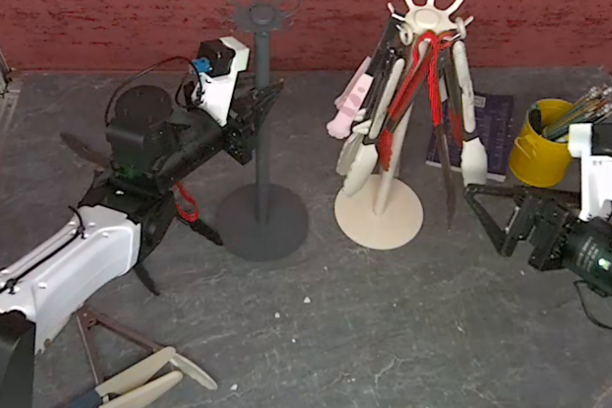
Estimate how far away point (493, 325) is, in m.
0.932
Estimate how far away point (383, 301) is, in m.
0.953
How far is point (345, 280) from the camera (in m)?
0.974
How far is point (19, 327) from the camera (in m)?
0.460
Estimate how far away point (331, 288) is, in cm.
96.5
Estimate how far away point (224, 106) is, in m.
0.719
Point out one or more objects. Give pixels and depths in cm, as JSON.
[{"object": "small red silicone tongs", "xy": [429, 41], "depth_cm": 70.3}, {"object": "red looped long steel tongs", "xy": [433, 41], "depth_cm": 70.9}, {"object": "pink handled tweezers tongs", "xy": [350, 101], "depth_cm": 79.6}, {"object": "purple book", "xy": [497, 112], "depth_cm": 116.7}]
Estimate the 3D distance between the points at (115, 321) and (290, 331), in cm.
24.7
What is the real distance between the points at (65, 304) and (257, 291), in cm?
45.6
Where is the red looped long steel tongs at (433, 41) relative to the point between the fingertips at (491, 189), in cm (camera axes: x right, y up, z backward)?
-5.7, 15.8, -1.8
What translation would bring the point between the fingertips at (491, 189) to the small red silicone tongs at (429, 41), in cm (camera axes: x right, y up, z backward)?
-6.2, 15.7, -1.1
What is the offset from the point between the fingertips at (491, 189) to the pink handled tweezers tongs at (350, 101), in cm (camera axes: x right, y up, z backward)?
-13.8, 9.9, -10.5
